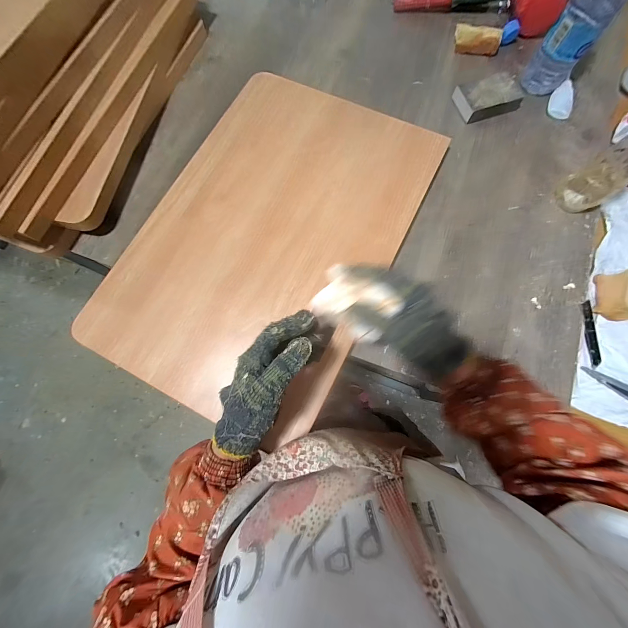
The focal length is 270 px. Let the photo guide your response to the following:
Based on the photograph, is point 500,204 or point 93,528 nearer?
point 500,204

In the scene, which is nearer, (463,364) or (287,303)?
(463,364)

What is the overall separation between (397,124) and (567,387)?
48.9 centimetres

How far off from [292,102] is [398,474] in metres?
0.579

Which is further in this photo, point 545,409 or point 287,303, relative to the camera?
point 287,303

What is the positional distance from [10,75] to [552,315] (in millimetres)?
811

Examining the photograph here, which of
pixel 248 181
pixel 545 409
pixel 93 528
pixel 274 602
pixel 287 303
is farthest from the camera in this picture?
pixel 93 528

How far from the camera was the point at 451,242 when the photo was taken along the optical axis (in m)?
0.439

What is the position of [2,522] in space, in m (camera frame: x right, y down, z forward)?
(-1.239, 0.829, 1.060)

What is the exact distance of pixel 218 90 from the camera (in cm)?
52.5

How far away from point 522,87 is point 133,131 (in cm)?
70.7

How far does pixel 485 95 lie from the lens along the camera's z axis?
462mm

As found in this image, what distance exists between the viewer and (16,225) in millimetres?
378

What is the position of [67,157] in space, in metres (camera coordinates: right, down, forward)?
(-0.376, -0.239, 0.407)

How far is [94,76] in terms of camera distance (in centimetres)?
41.4

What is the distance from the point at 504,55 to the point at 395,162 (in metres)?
0.353

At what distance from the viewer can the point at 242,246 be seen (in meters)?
0.421

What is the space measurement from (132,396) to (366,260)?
4.145 feet

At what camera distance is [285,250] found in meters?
0.418

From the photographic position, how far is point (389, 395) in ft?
3.890

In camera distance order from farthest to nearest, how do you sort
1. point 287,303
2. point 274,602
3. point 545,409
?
point 287,303 → point 545,409 → point 274,602

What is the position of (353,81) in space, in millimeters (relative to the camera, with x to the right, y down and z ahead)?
(76, -448, 513)

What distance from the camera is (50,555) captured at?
3.459 ft
